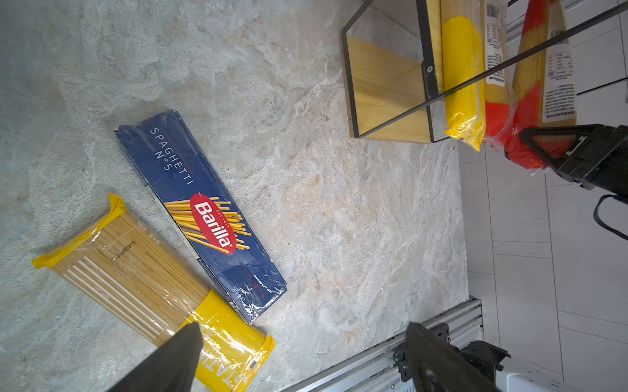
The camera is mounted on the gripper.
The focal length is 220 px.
> What translation, sideways and vertical only, points the jaws at the Barilla box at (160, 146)?
left by 6.7 in, then up by 1.2 in
> Along the gripper's forward direction, how far do the fingertips have left to the Barilla box?
7.7 in
